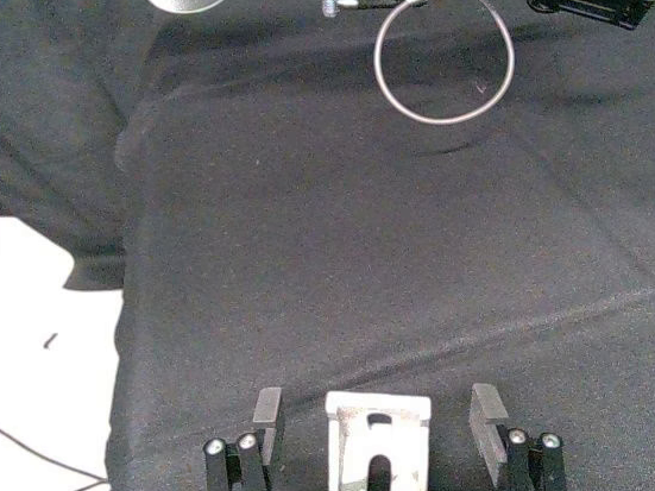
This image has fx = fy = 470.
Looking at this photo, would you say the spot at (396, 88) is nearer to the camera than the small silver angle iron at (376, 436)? No.
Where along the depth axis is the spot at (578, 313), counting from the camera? ~215 mm.
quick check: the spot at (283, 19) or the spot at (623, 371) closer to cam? The spot at (623, 371).
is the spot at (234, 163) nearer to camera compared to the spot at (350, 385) No.
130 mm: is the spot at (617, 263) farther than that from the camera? Yes.
